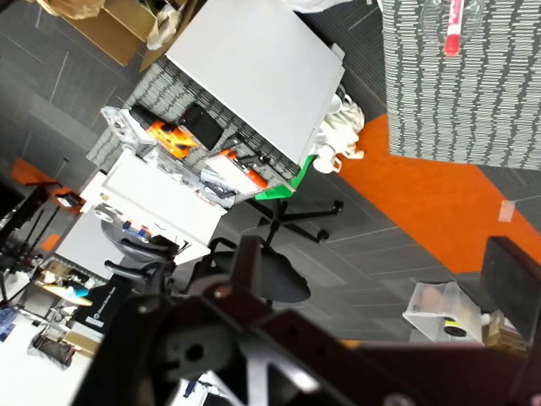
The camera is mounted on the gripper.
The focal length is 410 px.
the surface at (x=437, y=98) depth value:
0.75 metres
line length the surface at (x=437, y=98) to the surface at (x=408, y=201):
1.23 metres
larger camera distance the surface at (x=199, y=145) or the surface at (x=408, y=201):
The surface at (x=408, y=201)
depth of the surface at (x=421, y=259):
2.30 metres
